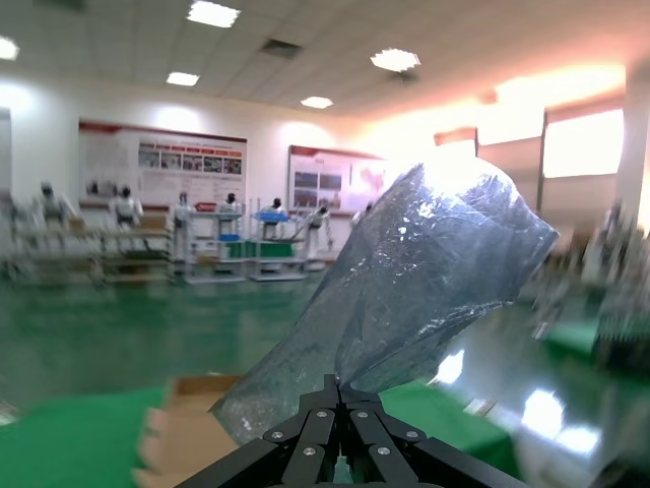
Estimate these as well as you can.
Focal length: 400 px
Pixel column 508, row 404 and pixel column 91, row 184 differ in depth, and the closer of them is pixel column 508, row 404.
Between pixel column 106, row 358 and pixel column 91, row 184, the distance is 4.64 meters.
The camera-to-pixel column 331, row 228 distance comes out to 9.40 meters.
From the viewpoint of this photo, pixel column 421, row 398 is 1.18 meters away.
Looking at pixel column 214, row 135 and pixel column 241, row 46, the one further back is pixel column 214, row 135.
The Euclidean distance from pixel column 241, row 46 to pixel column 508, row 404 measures 5.74 meters.
